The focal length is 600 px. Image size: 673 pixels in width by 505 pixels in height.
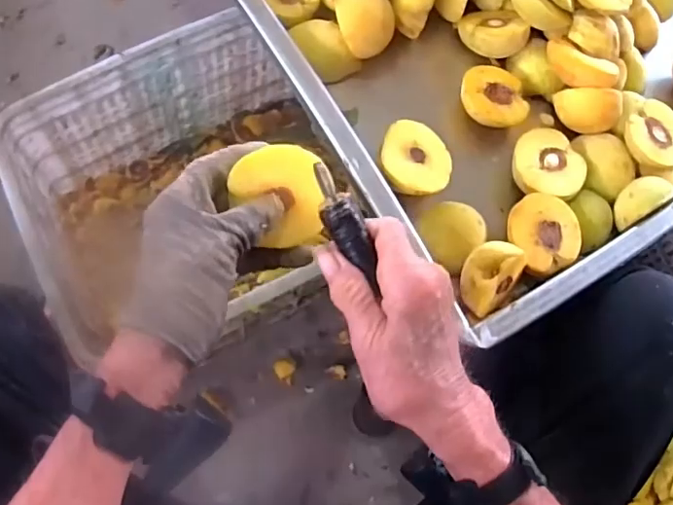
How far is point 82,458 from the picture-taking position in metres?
0.310

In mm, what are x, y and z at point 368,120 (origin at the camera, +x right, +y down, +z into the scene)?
(32, -125, 563)

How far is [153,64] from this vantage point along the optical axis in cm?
71.3

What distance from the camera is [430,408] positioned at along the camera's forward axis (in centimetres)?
34.7

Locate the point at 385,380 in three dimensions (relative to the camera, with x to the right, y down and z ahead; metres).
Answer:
(0.031, 0.077, 0.355)

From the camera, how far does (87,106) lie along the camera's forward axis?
705 mm

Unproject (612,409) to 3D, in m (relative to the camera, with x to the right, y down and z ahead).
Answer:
(0.209, 0.112, 0.402)

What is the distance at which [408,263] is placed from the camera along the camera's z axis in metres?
0.362

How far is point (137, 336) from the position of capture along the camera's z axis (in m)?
0.337

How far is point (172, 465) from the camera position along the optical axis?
37.2cm

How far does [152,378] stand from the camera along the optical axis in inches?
13.32

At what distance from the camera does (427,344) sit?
352 mm
